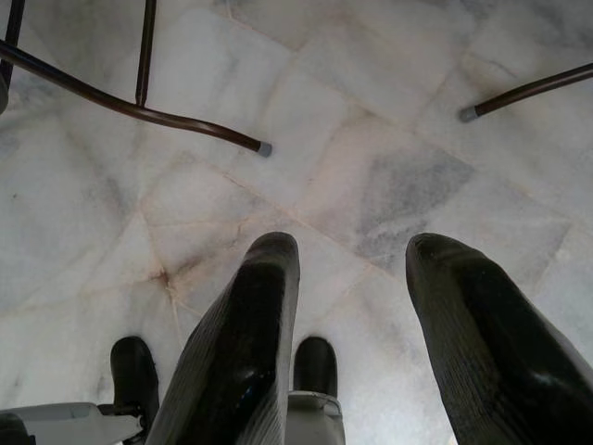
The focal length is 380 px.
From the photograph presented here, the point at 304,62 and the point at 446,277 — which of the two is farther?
the point at 304,62

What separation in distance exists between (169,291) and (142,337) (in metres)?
0.09

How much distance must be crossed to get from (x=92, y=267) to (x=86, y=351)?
5.98 inches

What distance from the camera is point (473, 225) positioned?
66.1 centimetres

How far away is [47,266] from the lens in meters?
0.72

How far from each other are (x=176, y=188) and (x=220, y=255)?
0.16 metres

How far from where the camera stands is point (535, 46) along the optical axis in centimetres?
74.3

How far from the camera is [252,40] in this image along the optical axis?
2.590ft

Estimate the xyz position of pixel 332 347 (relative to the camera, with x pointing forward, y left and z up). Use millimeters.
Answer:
(634, -59, -217)

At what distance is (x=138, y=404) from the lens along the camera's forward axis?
58.2 centimetres

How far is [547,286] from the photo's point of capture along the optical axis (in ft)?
2.07

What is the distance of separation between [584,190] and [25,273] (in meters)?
1.05

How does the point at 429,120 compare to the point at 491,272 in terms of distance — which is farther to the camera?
the point at 429,120

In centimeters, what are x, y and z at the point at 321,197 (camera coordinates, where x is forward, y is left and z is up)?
(69.6, -4.4, 4.2)

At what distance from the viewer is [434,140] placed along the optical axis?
70.0 cm

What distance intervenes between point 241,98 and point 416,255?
2.381 ft

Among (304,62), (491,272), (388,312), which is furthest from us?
(304,62)

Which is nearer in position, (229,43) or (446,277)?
(446,277)

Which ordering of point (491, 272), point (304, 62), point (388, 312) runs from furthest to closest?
point (304, 62) → point (388, 312) → point (491, 272)

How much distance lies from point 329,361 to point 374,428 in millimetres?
128

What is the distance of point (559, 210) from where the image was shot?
65.6 cm

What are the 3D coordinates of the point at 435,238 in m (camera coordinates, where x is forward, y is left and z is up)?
(0.093, -0.034, -0.005)

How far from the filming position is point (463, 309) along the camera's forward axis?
0.219ft
